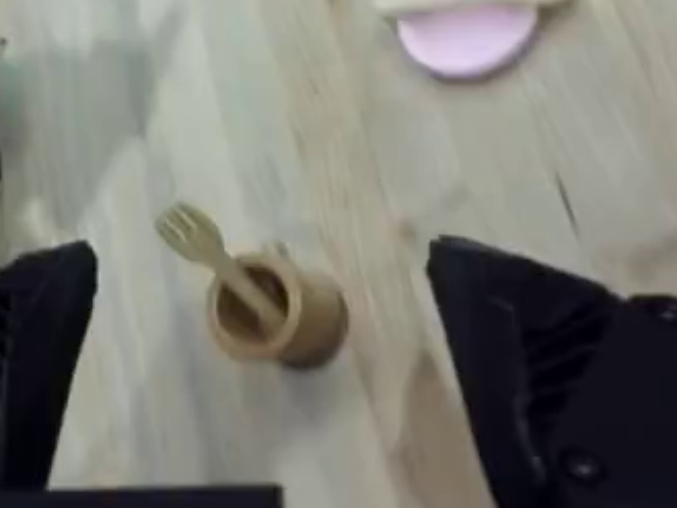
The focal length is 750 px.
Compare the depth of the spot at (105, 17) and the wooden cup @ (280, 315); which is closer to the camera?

wooden cup @ (280, 315)

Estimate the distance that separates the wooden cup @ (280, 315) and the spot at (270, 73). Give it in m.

0.162

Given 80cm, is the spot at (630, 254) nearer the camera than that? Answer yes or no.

yes

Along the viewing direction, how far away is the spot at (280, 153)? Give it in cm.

47.2

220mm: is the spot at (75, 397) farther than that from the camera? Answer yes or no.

yes

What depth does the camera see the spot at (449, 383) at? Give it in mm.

418

